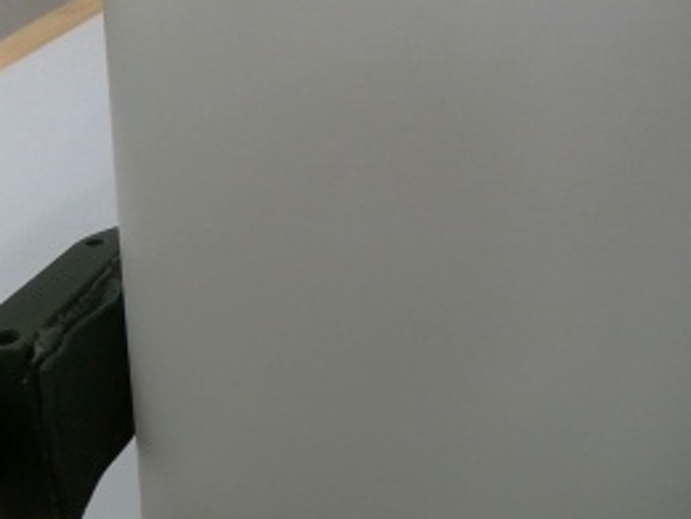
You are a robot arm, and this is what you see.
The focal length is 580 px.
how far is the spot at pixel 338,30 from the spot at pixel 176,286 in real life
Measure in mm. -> I'd say 33 mm.
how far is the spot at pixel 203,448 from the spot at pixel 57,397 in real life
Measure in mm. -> I'd say 18 mm.
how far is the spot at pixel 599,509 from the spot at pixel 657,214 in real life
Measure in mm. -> I'd say 33 mm.
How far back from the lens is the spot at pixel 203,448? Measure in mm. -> The spot at pixel 203,448 sits about 68 mm away.
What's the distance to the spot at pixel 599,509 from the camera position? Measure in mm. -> I'd say 64 mm.
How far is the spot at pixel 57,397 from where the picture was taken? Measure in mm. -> 68 mm from the camera.
